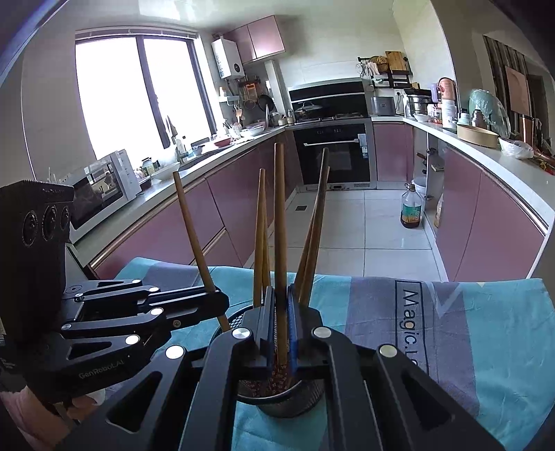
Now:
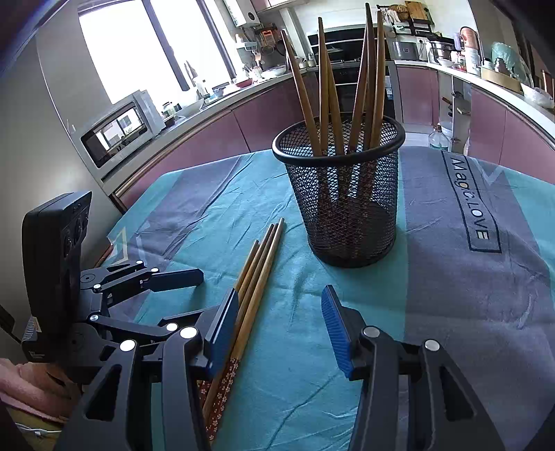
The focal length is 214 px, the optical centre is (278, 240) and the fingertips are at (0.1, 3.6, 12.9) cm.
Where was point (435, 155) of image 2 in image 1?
[387, 288]
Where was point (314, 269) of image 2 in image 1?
[252, 414]
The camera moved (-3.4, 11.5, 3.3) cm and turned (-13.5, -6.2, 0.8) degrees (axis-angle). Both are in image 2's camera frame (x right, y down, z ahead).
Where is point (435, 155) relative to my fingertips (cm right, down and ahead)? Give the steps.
Same point in image 1: (387, 288)
Lens distortion: too large to triangulate
Depth by eye ~ 20.9 cm
Right of the camera ~ 20.6 cm
Down from the camera ~ -11.2 cm
From the fingertips = (right, down, depth) - fingertips = (20.6, -11.2, 20.9) - (0.1, 3.6, 12.9) = (20.5, -14.8, 8.0) cm
Would the fingertips close on that exact spot? no
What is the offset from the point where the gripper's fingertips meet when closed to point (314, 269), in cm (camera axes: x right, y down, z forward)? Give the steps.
Same point in image 1: (252, 414)
Lens distortion: too large to triangulate
Depth by eye ~ 17.4 cm
Right of the camera = (x - centre x) * depth / focal length = (314 - 278) * 17.4 / 214 = 2.9 cm
Down from the camera = (y - centre y) * depth / focal length = (269 - 240) * 17.4 / 214 = 2.4 cm
From the fingertips = (right, down, depth) - fingertips = (2.9, 2.4, 17.4) - (0.1, 3.6, 12.9) = (2.8, -1.2, 4.5) cm
Would the fingertips close on that exact spot? no
